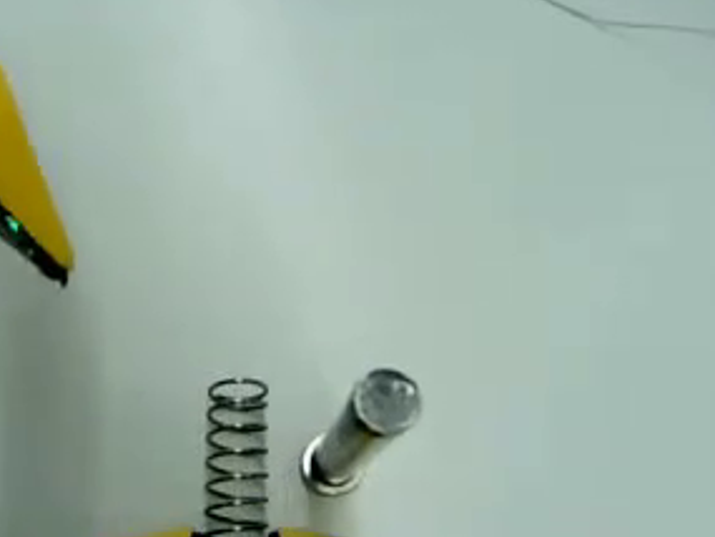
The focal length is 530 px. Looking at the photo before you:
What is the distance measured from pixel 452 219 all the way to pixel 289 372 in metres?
0.081

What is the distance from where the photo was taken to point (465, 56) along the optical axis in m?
0.245

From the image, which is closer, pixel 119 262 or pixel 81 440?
pixel 81 440

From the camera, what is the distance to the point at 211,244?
161 mm

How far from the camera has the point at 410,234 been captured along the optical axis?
0.177 meters

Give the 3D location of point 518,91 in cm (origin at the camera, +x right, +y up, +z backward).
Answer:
(8.0, 8.3, -23.7)

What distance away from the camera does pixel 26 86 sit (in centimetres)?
18.8

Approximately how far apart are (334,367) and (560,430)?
7.4cm

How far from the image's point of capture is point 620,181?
21.8 cm

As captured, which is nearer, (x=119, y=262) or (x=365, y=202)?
(x=119, y=262)

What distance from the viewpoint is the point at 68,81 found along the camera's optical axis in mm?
193

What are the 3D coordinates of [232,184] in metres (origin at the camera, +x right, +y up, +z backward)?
(-0.042, 0.029, -0.175)

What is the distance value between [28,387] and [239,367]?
6.1cm

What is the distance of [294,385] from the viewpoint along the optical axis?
0.142 m

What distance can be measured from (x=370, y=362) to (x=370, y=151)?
83 mm

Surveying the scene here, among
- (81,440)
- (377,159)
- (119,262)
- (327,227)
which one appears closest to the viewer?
(81,440)

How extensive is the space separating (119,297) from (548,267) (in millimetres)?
144

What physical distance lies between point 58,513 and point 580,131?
0.833 feet

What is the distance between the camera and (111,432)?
12.4 cm

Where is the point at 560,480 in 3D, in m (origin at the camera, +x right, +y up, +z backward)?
(0.064, -0.061, -0.141)

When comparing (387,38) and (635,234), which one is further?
(387,38)

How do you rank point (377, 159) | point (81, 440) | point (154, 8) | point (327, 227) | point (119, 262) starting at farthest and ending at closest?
point (154, 8)
point (377, 159)
point (327, 227)
point (119, 262)
point (81, 440)

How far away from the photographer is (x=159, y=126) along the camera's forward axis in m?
0.185
